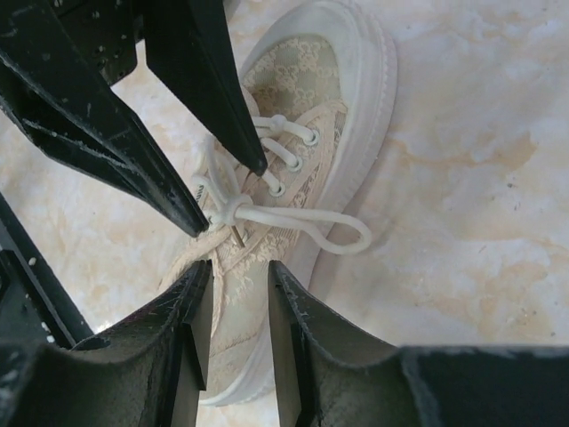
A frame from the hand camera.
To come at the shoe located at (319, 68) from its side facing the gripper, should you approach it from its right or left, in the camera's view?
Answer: left
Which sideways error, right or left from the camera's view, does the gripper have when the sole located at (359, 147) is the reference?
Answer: left
